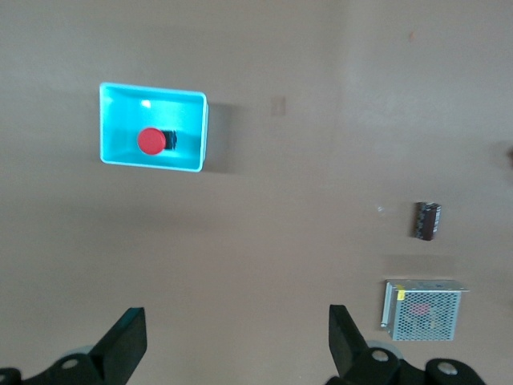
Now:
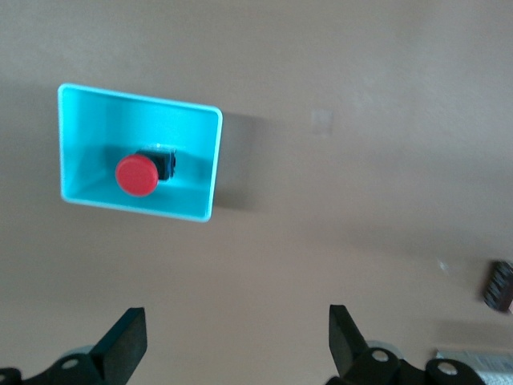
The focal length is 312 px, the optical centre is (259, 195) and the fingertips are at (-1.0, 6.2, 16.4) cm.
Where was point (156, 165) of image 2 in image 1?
[164, 134]
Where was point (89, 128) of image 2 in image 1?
[118, 115]
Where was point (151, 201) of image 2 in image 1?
[160, 160]
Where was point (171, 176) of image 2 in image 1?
[173, 147]
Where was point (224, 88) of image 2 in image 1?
[208, 86]
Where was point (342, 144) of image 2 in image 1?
[294, 120]
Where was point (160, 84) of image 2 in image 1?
[165, 85]
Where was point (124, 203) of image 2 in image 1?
[142, 162]
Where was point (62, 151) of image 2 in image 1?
[101, 128]
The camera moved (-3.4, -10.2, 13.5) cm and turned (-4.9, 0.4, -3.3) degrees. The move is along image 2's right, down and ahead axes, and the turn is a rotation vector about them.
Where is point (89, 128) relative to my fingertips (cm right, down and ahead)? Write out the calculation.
Same point in image 1: (118, 115)
Lens distortion: small
With the camera's turn undone = (118, 115) rotated by (4.9, -0.4, 3.3) degrees = (117, 77)
Disparity in y = 77 − 128 = -51 px
Pixels from centre = 77 − 195 = -118 px
Depth = (focal length × move down − pixels from centre × move ahead) / disparity = (312 × (-10.2) − (-118) × 13.5) / (-51) = (-3182.4 − (-1593)) / (-51) = -1589.4 / (-51) = 31.2 cm
Right of the camera ≈ -17.2 cm
Down from the camera ≈ -6.8 cm
From the fingertips = (right, down, depth) − fingertips = (-17.2, -6.8, 31.2) − (-1.0, 6.2, 16.4) = (-16.2, -13.0, 14.8) cm
If I closed now, would that point be between the fingertips? no
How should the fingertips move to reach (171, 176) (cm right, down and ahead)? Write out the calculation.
Same point in image 1: (173, 147)
Lens distortion: small
With the camera's turn undone = (173, 147) rotated by (4.9, -0.4, 3.3) degrees = (173, 114)
Disparity in y = 114 − 176 = -62 px
Pixels from centre = 114 − 195 = -81 px
Depth = (focal length × move down − pixels from centre × move ahead) / disparity = (312 × (-10.2) − (-81) × 13.5) / (-62) = (-3182.4 − (-1093.5)) / (-62) = -2088.9 / (-62) = 33.7 cm
Right of the camera = (x − centre x) × depth / focal length = (171 − 259) × 33.7 / 312 = -9.5 cm
Down from the camera = (y − centre y) × depth / focal length = (176 − 195) × 33.7 / 312 = -2.1 cm
From the fingertips = (right, down, depth) − fingertips = (-9.5, -2.1, 33.7) − (-1.0, 6.2, 16.4) = (-8.5, -8.3, 17.3) cm
If I closed now, would that point be between the fingertips? no
